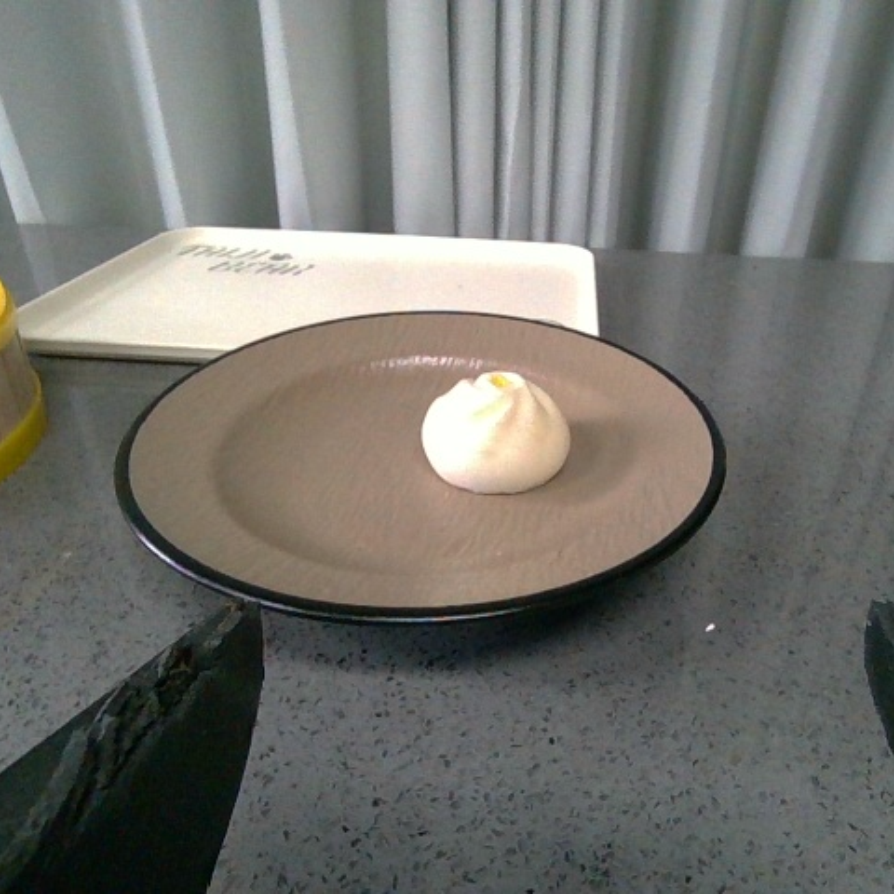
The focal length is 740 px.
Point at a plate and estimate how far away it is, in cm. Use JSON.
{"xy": [274, 475], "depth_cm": 29.3}
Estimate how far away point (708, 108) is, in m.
0.627
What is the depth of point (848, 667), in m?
0.245
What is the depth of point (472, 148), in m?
0.652
